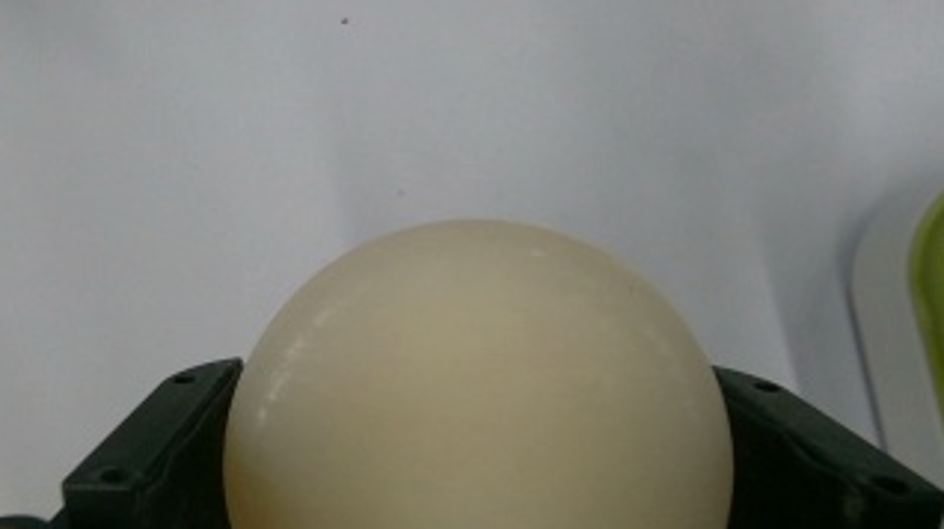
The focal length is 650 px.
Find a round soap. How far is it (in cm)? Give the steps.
Pixel: (482, 450)
Edge pixels: (227, 463), (728, 463)
Apparent size = 728 - 227 = 501 px
True size ~ 6.0 cm
Depth = focal length * true size / apparent size = 650 * 6.0 / 501 = 7.8 cm
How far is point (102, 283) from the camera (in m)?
0.168
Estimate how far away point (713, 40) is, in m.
0.157
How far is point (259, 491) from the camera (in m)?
0.076
